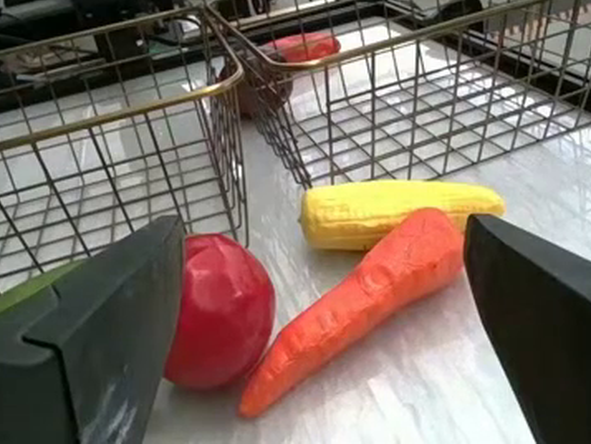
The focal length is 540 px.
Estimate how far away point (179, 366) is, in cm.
22.3
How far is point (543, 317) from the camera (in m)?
0.08
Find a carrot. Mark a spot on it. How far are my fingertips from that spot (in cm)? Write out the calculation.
Where the fingertips would meet: at (326, 241), depth ≈ 10.9 cm
Carrot: at (360, 304), depth ≈ 26.0 cm
Ahead = object depth - fingertip depth = 26.0 - 10.9 = 15.1 cm
Right of the fingertips ≈ 3.1 cm
Down from the fingertips ≈ 5.6 cm
Straight-line distance = sqrt(ahead^2 + right^2 + down^2) = sqrt(15.1^2 + 3.1^2 + 5.6^2) = 16.4 cm
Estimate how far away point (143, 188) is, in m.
0.45
